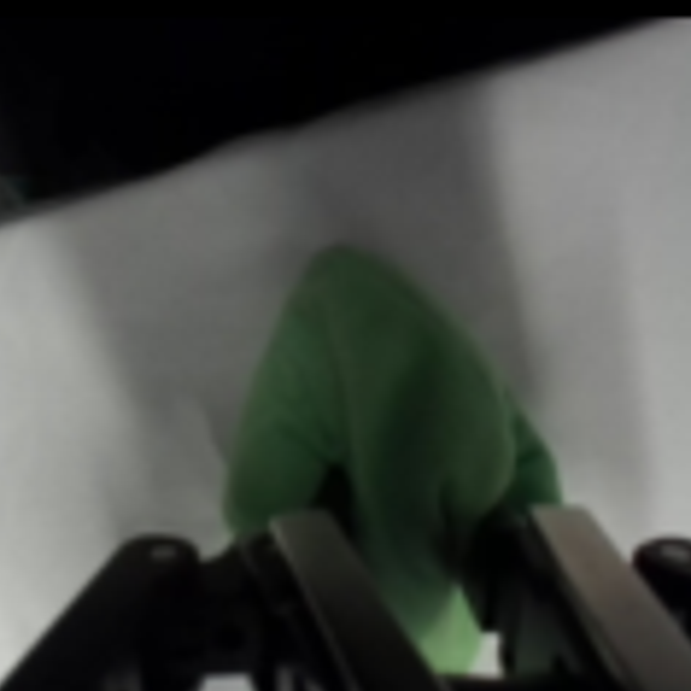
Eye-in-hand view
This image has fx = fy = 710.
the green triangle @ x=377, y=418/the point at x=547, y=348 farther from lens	point at x=547, y=348
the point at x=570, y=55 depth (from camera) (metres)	0.17
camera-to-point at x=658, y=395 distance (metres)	0.18
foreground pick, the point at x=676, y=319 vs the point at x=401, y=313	point at x=401, y=313
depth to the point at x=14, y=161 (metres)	1.06
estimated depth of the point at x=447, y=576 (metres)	0.12
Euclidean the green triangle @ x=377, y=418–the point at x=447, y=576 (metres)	0.03
